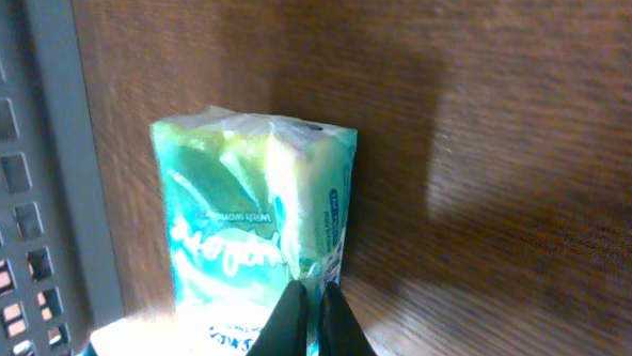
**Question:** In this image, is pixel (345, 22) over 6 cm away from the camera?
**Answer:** yep

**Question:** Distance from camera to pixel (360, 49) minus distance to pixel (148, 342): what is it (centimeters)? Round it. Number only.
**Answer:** -20

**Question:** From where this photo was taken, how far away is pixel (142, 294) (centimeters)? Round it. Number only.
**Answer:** 27

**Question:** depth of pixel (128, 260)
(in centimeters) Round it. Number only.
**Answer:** 28

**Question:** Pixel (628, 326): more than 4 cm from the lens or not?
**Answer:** yep

